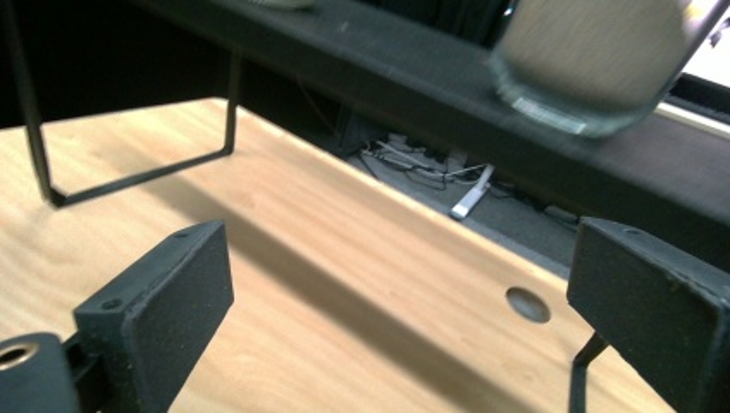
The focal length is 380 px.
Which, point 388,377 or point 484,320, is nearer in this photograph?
point 388,377

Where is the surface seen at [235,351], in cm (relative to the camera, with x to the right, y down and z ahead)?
(-6.8, 7.7, 19.6)

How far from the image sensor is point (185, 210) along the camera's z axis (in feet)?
0.895

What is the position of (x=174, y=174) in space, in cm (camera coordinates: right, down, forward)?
(-15.5, -2.6, 30.4)

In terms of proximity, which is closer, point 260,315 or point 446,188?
point 260,315

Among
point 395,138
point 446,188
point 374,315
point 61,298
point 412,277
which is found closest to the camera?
point 61,298

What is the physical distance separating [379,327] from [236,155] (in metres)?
0.214

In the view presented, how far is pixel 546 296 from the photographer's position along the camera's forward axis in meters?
0.322

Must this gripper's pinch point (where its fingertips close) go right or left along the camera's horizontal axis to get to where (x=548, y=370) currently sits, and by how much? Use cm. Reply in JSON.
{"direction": "right", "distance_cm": 11.6}

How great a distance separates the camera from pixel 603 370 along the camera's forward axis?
0.882 feet

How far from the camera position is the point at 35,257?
0.209m

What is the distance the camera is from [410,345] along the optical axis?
0.234 metres

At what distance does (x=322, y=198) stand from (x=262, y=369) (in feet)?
0.569

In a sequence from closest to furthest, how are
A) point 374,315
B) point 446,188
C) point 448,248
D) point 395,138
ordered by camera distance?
point 374,315 < point 448,248 < point 446,188 < point 395,138

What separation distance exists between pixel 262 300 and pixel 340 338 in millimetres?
52

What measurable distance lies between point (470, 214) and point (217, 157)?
1529 millimetres

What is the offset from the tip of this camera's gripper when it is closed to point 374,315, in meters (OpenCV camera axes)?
(-0.002, 0.065, 0.133)

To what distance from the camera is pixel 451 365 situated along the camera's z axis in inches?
9.11

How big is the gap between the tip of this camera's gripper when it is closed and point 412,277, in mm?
185

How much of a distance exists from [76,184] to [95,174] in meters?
0.017

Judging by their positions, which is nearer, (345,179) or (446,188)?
(345,179)

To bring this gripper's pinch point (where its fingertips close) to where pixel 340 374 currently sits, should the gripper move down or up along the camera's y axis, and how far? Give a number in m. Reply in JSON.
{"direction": "down", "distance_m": 0.085}

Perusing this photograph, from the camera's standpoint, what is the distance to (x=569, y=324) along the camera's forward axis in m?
0.300

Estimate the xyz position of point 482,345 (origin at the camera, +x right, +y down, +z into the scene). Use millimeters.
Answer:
(81, 95, 254)

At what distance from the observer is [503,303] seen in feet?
0.973

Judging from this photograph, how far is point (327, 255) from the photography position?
0.280 meters

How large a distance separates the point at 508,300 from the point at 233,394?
219 mm
